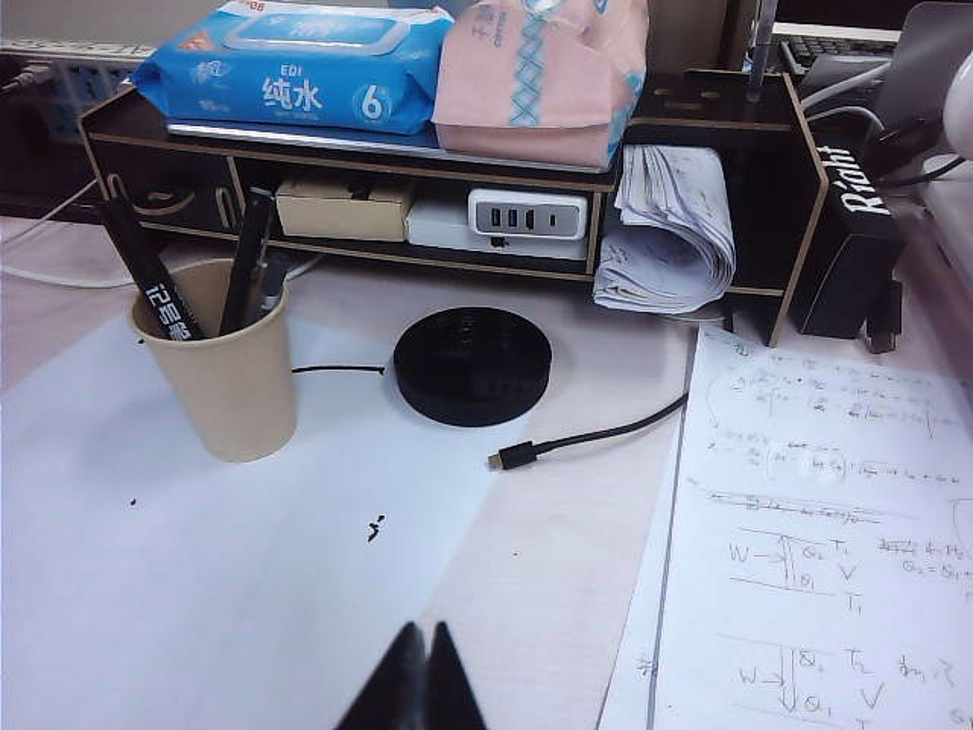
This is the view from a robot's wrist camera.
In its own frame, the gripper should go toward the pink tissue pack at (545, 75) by 3.0 centimetres right and 1.4 centimetres up.
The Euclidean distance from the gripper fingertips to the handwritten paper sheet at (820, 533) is 31.4 centimetres.
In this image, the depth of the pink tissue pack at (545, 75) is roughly 40.0 centimetres.
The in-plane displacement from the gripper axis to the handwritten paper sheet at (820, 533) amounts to 17.0 centimetres right and 17.6 centimetres down.
